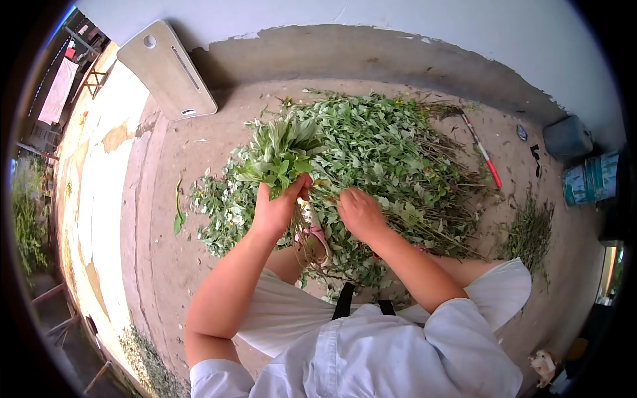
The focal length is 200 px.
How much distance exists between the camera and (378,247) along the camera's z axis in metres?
0.350

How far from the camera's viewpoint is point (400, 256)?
32.6cm

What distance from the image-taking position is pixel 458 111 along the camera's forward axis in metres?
0.742

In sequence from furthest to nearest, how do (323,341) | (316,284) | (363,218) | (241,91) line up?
(241,91) > (316,284) > (363,218) > (323,341)

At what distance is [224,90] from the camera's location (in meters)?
0.857

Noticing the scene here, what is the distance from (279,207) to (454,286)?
0.335 metres

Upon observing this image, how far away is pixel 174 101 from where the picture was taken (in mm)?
745

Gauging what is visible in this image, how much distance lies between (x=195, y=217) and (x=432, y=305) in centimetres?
93.4

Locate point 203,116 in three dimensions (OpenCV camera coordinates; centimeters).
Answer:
(-61.4, -40.2, 86.7)

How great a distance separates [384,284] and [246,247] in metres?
0.620

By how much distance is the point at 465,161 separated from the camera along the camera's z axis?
719mm

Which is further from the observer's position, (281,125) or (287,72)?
(287,72)

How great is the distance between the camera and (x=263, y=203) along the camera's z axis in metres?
0.264

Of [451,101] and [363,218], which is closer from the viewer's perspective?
[363,218]

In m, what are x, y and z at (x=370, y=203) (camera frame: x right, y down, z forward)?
(0.089, 0.016, 0.369)

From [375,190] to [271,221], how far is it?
1.505ft

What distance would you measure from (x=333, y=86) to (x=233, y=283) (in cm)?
86.1

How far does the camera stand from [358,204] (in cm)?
35.7

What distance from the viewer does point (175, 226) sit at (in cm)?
79.0

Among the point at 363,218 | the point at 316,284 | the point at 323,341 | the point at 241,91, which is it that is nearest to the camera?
the point at 323,341

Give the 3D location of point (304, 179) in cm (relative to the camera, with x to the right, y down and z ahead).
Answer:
(-2.7, -2.1, 29.2)

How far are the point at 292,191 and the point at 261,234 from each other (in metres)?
0.071

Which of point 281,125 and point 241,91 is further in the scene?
point 241,91
